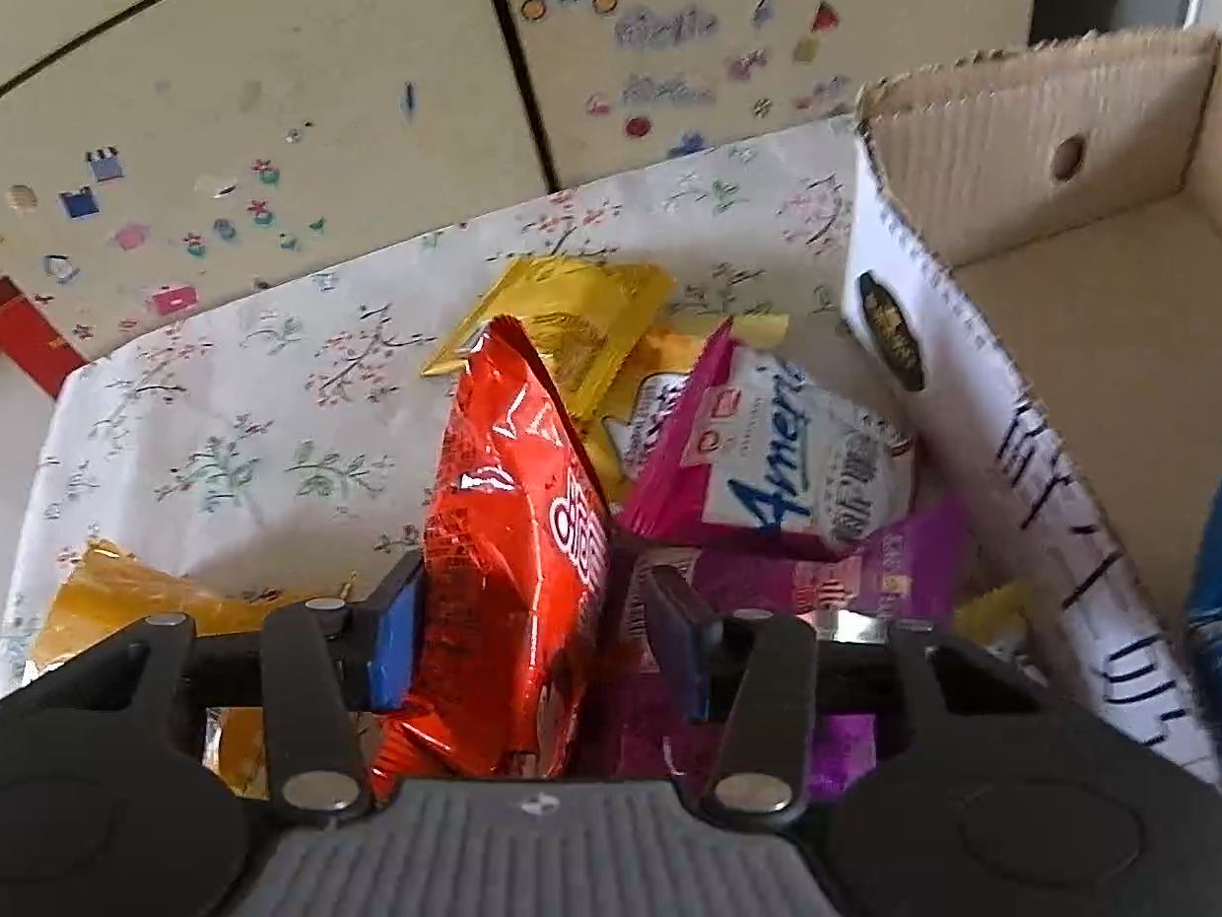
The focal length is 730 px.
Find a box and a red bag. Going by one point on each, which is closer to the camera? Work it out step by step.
Box: at (1078, 216), depth ≈ 21.5 cm
Red bag: at (513, 528), depth ≈ 13.0 cm
Compare the depths: 13.0 < 21.5
Answer: red bag
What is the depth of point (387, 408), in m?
0.267
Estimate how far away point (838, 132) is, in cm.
30.5
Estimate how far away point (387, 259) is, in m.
0.321
